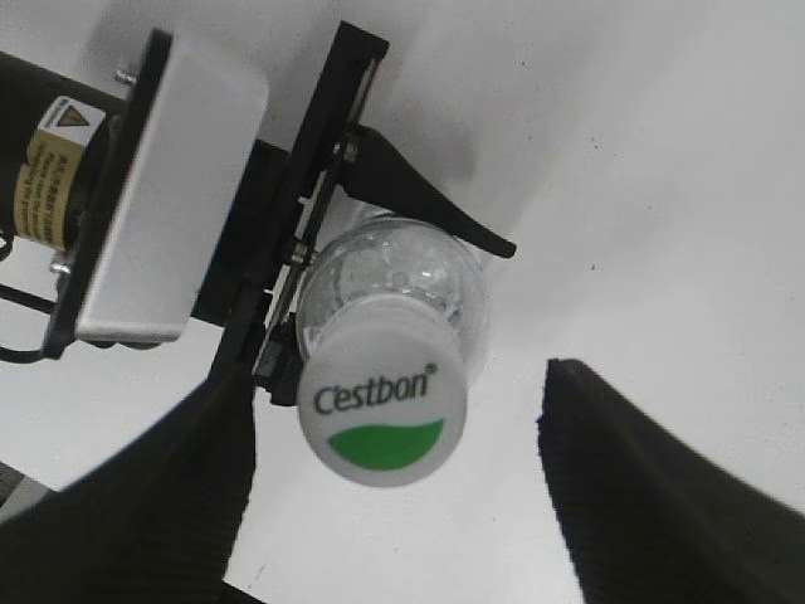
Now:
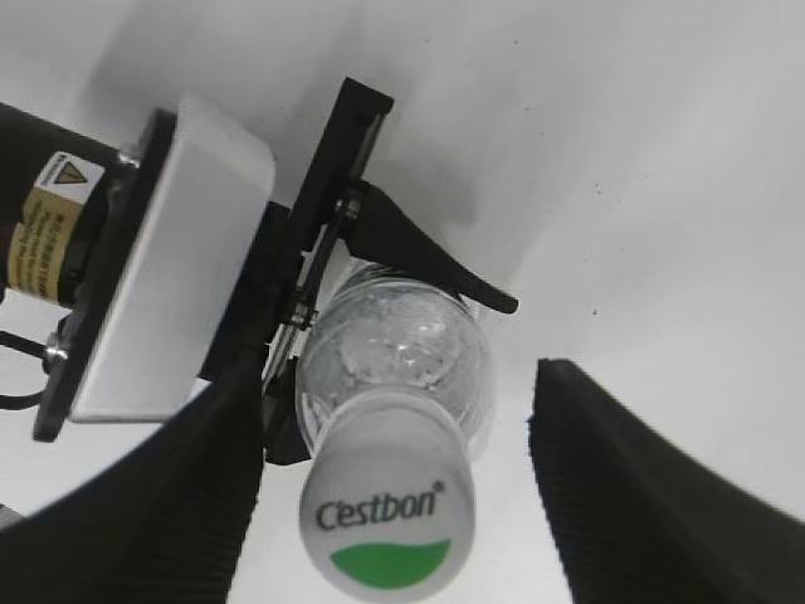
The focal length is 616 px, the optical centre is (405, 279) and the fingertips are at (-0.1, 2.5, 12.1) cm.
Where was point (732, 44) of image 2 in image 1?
out of view
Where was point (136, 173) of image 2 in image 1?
[133, 88]
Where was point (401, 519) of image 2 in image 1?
[396, 400]
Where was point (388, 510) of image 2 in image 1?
[382, 392]
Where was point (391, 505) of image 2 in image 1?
[385, 388]
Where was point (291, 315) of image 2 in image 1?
[290, 254]
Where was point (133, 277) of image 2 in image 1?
[133, 190]
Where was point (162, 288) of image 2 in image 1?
[162, 204]
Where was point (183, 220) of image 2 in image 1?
[180, 135]
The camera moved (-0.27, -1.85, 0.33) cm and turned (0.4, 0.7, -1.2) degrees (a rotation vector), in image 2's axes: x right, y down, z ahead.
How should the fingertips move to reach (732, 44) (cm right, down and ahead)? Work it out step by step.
In image 1: out of view, so can't triangulate
Estimated depth: about 25.3 cm
Right of the camera: about 13.3 cm
Down from the camera: about -9.5 cm
From the fingertips = (right, down, depth) - fingertips = (13.3, -9.5, 25.3) - (-0.1, 2.5, 12.1) = (13.4, -12.0, 13.2) cm
Between the fingers? no
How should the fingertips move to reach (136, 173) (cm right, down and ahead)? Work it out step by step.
In image 1: (133, 88)
Lens distortion: small
Without the rotation = (133, 88) rotated by (-0.4, -0.7, 1.2) degrees = (129, 86)
Parallax in y = 86 - 173 = -87 px
Pixels from centre = 86 - 279 = -193 px
Depth = (focal length * move down - pixels from centre * move ahead) / parallax = (616 * (-1.85) - (-193) * 0.33) / (-87) = (-1139.6 - (-63.69)) / (-87) = -1075.91 / (-87) = 12.4 cm
Right of the camera = (x - centre x) * depth / focal length = (136 - 405) * 12.4 / 616 = -5.4 cm
Down from the camera = (y - centre y) * depth / focal length = (173 - 279) * 12.4 / 616 = -2.1 cm
From the fingertips = (right, down, depth) - fingertips = (-5.4, -2.1, 12.4) - (-0.1, 2.5, 12.1) = (-5.3, -4.6, 0.3) cm
Between the fingers? no
